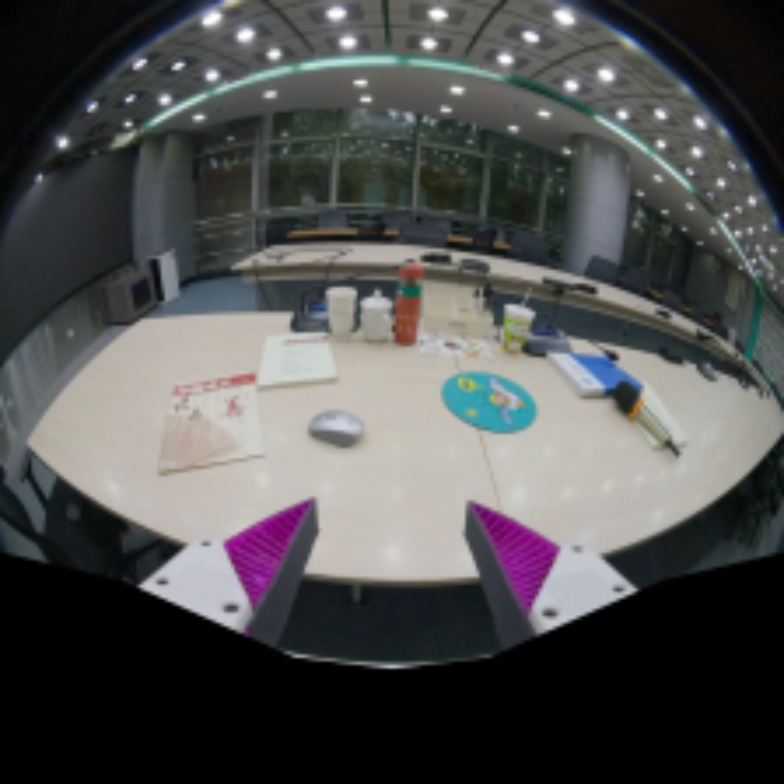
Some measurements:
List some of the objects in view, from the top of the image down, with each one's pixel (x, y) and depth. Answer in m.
gray office chair: [334, 218]; 4.091 m
gray office chair: [428, 232]; 2.748 m
gray office chair: [484, 239]; 2.976 m
gray office chair: [526, 246]; 3.079 m
gray office chair: [600, 271]; 3.038 m
red bottle: [411, 278]; 0.748 m
gray office chair: [635, 278]; 3.359 m
white paper cup: [341, 302]; 0.769 m
white ceramic mug: [376, 313]; 0.788 m
white paper cup: [516, 316]; 0.779 m
white paper booklet: [306, 358]; 0.731 m
blue book: [607, 372]; 0.776 m
teal round mouse pad: [498, 404]; 0.642 m
white paper booklet: [204, 421]; 0.522 m
silver computer mouse: [341, 428]; 0.507 m

